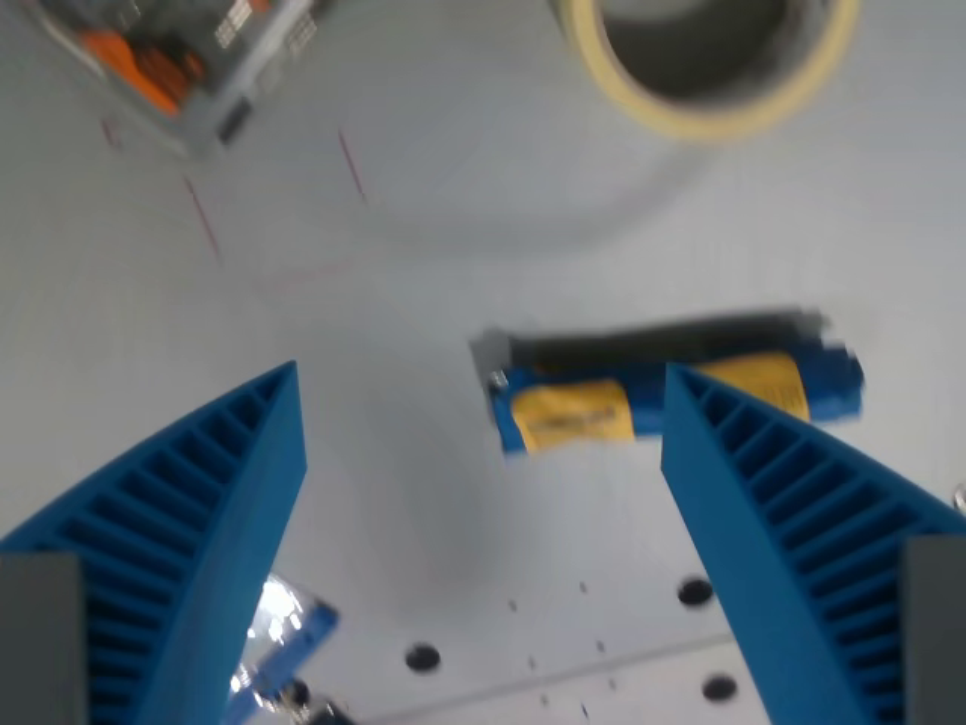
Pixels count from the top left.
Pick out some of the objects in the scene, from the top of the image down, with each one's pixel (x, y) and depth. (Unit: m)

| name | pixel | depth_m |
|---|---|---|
| clear plastic box | [245, 49] | 0.342 |
| masking tape roll | [799, 55] | 0.318 |
| blue and yellow tube | [533, 411] | 0.382 |

